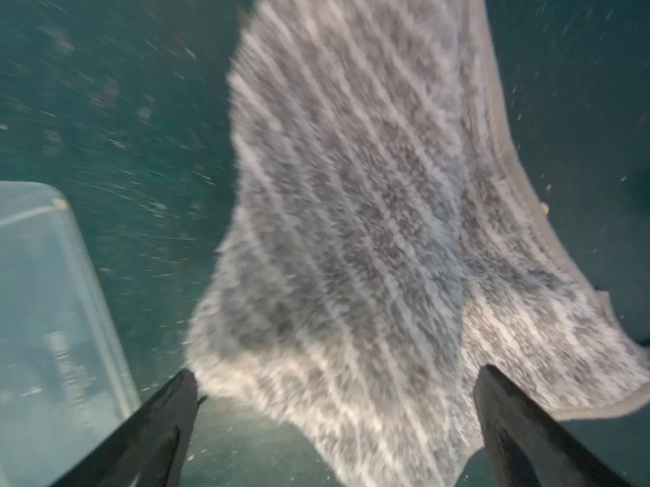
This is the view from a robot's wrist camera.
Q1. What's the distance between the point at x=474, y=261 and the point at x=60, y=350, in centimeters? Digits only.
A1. 24.0

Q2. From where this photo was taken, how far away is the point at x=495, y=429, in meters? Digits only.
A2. 0.089

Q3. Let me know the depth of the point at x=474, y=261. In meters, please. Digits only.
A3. 0.130

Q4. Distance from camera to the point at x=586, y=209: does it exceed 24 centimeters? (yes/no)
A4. no

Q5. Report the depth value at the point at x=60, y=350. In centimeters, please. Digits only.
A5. 18.3

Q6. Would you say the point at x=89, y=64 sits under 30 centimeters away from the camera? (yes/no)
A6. yes

